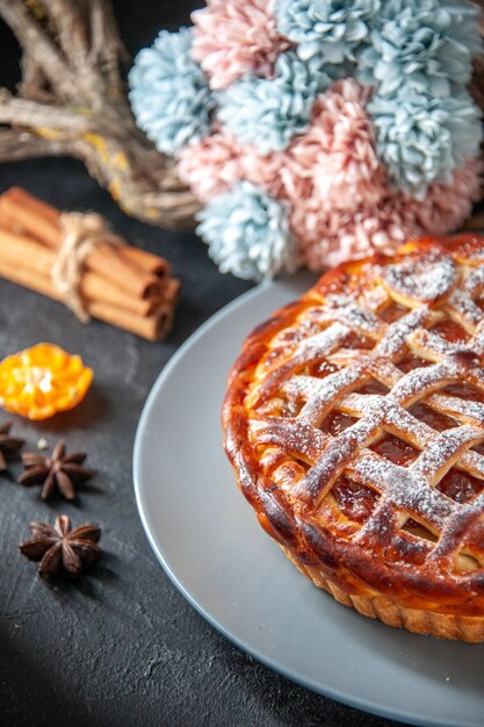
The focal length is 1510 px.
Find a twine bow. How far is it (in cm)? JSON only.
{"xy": [77, 256], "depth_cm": 69.1}
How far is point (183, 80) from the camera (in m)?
0.642
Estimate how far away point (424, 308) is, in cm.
58.2
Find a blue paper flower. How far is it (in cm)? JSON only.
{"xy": [171, 92], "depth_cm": 64.8}
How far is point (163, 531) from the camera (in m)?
0.569
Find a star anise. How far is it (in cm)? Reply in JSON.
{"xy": [62, 547], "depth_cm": 58.9}
